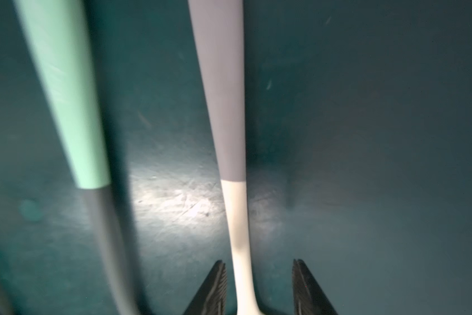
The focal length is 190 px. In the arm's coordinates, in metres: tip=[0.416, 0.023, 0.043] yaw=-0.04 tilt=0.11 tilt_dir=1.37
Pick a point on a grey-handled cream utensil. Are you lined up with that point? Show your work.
Grey-handled cream utensil: pixel (215, 15)
Going straight down, the gripper lands at: (256, 227)
Gap right in the picture ~ -0.018 m
Gap up in the picture ~ 0.106 m
Picture right, in the arm's axes = (cos(yaw), sin(yaw)) = (cos(-0.04), sin(-0.04)) = (0.999, -0.040)
Picture up, in the arm's axes = (-sin(yaw), cos(yaw)) = (0.040, 0.999)
Move = gap right * picture right + gap up * picture up = -0.018 * (0.999, -0.040) + 0.106 * (0.040, 0.999) = (-0.014, 0.107) m
New position = tip + move = (0.416, 0.023) + (-0.014, 0.107) = (0.402, 0.130) m
Distance to move = sqrt((-0.014)**2 + 0.107**2) = 0.108 m
Lined up (within 0.02 m)? 0.108 >= 0.02, so no
